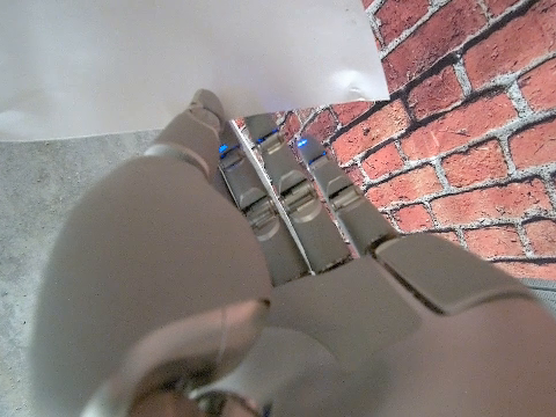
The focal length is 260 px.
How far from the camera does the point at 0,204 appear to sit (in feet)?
2.00

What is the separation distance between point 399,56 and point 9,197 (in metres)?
0.90

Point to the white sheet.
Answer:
(137,58)

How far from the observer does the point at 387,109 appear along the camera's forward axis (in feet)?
1.65

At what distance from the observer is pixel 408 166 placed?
0.52 metres

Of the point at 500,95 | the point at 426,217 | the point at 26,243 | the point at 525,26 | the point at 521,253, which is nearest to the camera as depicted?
the point at 525,26

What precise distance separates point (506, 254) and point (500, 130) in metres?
0.20

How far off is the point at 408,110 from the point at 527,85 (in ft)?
0.53

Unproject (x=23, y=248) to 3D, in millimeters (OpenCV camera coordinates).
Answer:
(-608, 89, 617)

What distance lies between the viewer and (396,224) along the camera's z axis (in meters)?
0.60

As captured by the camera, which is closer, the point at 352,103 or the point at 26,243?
the point at 352,103

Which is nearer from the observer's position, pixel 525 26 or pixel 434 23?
pixel 525 26

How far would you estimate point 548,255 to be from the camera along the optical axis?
394mm

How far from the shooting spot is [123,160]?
29.31 inches

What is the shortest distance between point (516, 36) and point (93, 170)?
2.942 ft

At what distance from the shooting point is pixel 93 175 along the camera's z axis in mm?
704

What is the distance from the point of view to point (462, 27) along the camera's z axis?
369 millimetres

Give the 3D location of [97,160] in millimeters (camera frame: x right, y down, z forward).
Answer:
(-495, -121, 714)
